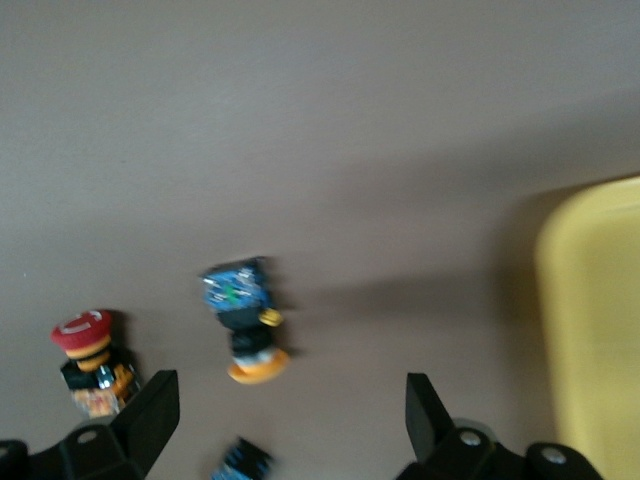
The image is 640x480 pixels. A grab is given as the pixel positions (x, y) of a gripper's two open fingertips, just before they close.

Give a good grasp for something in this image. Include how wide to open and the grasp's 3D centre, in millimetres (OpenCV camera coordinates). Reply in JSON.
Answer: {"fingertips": [[87, 304], [122, 407]], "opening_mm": 88, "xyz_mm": [-165, 88, 291]}

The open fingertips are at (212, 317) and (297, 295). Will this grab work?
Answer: Yes

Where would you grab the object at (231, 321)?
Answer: [[192, 307], [314, 307]]

